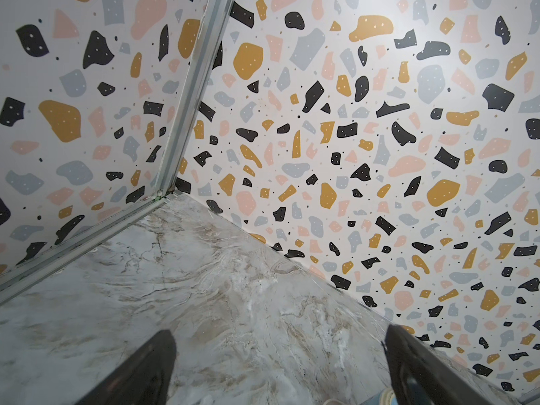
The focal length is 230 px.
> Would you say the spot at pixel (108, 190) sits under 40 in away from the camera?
Yes
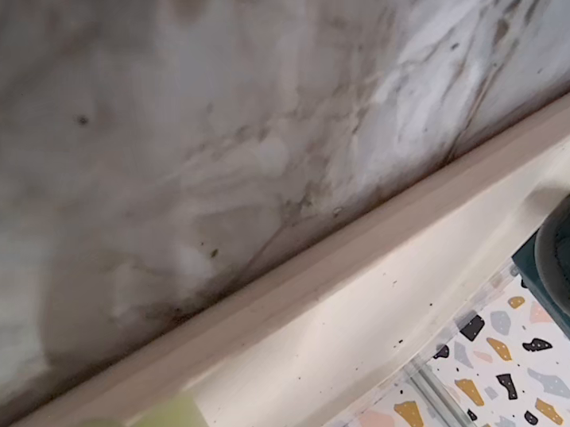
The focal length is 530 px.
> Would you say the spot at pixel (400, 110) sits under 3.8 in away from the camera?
No
